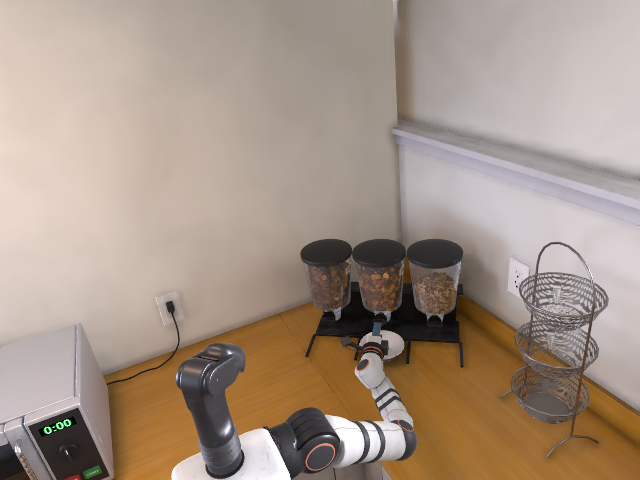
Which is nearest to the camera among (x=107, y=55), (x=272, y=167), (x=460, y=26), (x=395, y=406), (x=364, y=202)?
(x=395, y=406)

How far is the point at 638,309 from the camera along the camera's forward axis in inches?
44.09

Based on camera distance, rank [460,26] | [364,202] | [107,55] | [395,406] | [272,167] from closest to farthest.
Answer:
1. [395,406]
2. [107,55]
3. [460,26]
4. [272,167]
5. [364,202]

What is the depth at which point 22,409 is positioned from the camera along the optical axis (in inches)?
45.52

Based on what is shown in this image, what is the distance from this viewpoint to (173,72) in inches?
56.20

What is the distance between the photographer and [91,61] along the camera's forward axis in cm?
132.7

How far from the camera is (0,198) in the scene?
1.35 meters

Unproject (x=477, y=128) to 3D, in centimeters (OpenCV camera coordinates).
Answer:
(52.2, -37.0, 155.3)

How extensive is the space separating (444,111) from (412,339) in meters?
0.82

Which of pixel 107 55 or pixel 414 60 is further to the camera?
pixel 414 60

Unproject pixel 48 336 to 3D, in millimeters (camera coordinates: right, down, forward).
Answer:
(-829, 295, 1430)

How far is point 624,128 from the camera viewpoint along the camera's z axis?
110.9 centimetres

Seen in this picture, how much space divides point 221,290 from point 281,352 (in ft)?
1.07

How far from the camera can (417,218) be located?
1.89m

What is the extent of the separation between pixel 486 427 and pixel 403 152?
3.392ft

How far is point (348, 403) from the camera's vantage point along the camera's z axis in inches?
56.68

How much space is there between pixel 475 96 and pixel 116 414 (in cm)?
154.9

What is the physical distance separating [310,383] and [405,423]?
507 millimetres

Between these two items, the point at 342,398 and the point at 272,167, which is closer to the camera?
the point at 342,398

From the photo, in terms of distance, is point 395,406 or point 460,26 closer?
point 395,406

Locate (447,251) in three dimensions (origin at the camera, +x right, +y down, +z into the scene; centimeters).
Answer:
(39.5, 3.6, 145.2)

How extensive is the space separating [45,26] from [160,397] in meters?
1.15

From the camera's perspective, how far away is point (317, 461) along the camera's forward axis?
88.6 centimetres
